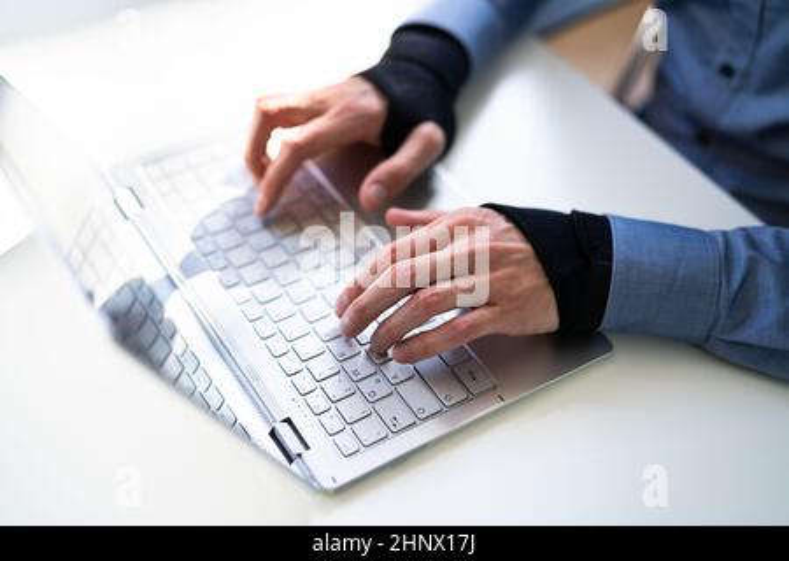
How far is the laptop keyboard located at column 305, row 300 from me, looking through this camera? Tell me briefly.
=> Maybe 82.8 cm.
